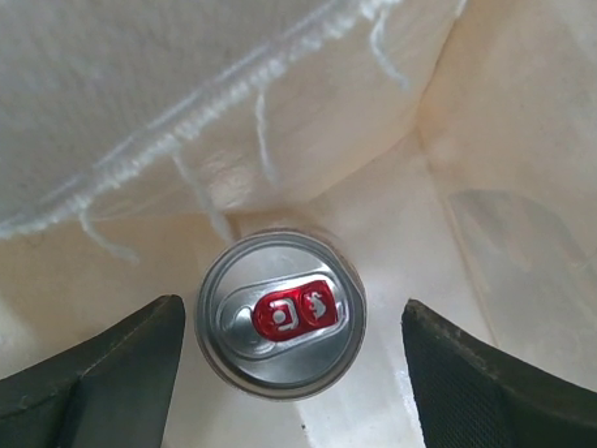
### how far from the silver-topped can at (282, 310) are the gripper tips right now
2 millimeters

